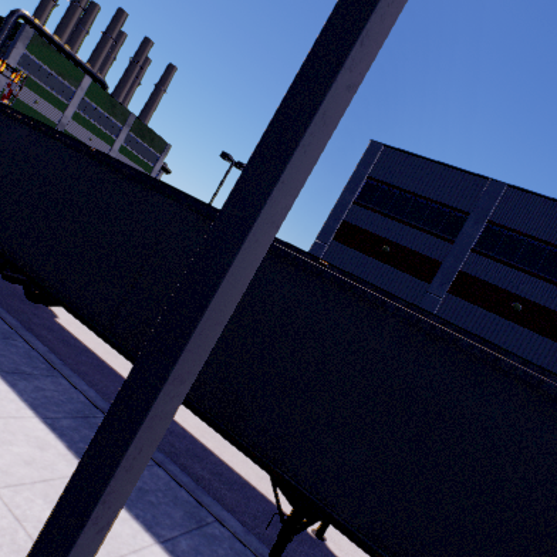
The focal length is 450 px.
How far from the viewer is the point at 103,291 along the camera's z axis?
7.96 metres

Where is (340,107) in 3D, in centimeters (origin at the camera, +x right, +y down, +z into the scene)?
(25, -67, 183)

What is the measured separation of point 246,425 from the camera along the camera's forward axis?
6.20m

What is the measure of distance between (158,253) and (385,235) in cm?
2266

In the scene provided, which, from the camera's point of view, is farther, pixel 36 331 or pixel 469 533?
pixel 36 331

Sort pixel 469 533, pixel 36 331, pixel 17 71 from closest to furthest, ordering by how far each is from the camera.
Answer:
pixel 469 533
pixel 36 331
pixel 17 71

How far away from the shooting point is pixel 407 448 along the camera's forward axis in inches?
208

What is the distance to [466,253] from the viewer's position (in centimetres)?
2597

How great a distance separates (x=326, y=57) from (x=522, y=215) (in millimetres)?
27377

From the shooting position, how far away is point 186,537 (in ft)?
17.4

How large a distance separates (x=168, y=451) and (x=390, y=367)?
4.43 m

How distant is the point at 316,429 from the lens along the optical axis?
5791mm

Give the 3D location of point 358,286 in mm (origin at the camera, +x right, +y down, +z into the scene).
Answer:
(1072, 114, 6057)

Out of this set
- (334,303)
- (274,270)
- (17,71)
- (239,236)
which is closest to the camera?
(239,236)

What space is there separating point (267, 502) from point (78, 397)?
12.3 ft

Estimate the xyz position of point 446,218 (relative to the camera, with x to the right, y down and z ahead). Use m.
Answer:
(10.07, -3.56, 27.31)

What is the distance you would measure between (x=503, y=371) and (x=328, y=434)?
2.21 meters

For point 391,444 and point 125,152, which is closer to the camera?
point 391,444

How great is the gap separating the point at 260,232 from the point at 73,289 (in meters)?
7.48

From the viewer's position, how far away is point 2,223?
964 centimetres

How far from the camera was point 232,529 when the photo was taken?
5941mm

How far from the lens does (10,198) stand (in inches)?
384

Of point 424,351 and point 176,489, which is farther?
point 176,489
